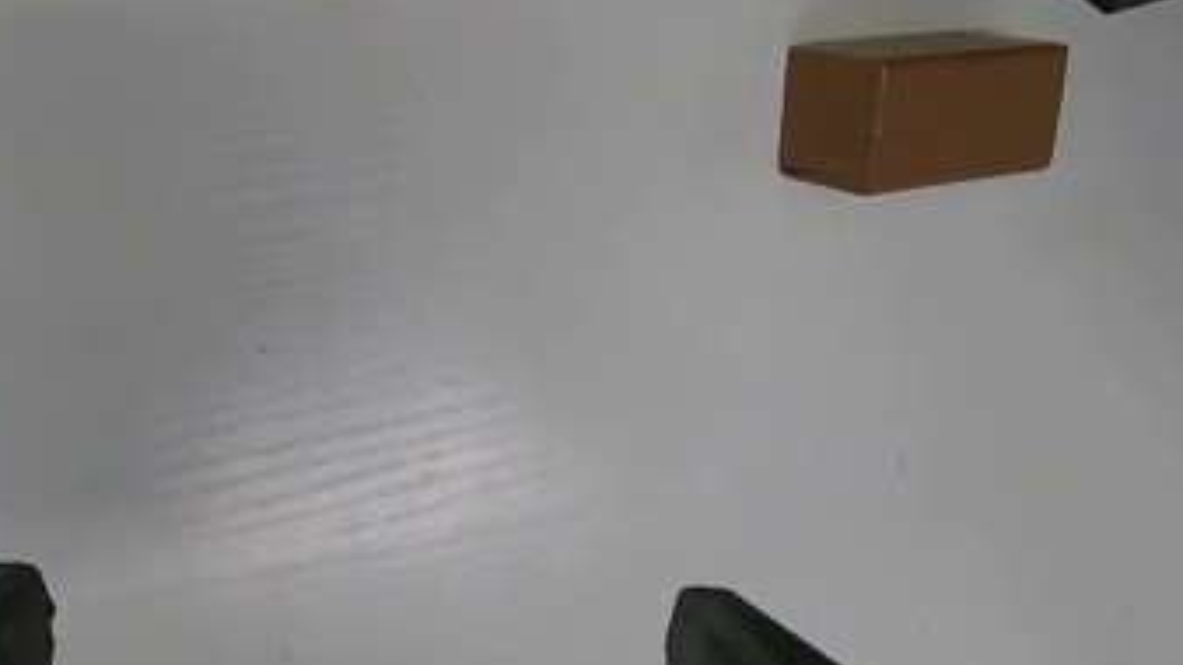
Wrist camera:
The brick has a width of 33 millimetres.
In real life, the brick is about 66 millimetres long.
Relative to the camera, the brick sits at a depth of 302 millimetres.
